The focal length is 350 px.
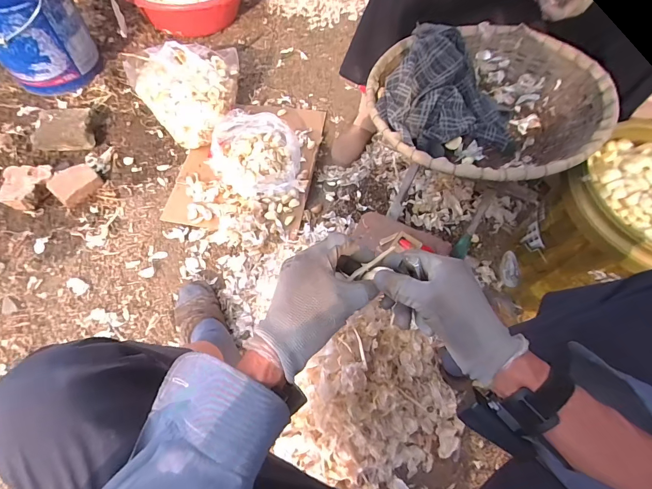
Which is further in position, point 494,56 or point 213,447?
point 494,56

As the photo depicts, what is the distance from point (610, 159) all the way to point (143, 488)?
870 mm

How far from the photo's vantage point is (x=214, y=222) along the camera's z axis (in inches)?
37.21

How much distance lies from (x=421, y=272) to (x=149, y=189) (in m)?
0.902

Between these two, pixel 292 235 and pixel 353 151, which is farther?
pixel 353 151

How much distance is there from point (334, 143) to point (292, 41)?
1.991 ft

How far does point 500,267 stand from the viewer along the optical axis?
36.43 inches

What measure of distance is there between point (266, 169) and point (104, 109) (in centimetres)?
65.1

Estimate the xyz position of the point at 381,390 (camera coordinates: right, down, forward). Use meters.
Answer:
(0.106, 0.279, 0.672)

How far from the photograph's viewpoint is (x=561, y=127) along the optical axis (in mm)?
711

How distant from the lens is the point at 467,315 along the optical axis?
1.019 ft

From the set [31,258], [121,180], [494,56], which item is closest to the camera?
[494,56]

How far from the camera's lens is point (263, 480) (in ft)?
1.253

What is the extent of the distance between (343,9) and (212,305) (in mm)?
1406

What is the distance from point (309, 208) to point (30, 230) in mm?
751

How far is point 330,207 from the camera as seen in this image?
994 millimetres

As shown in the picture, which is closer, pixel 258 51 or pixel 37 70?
pixel 37 70

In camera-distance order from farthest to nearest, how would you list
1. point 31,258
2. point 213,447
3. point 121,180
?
point 121,180
point 31,258
point 213,447

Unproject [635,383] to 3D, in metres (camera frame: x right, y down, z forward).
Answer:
(0.267, 0.120, 0.303)

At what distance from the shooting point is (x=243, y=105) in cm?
120.7

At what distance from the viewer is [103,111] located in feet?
3.823

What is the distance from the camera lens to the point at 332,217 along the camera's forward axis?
97.2 cm

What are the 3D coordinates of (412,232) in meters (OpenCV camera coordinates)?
(0.213, -0.028, 0.865)
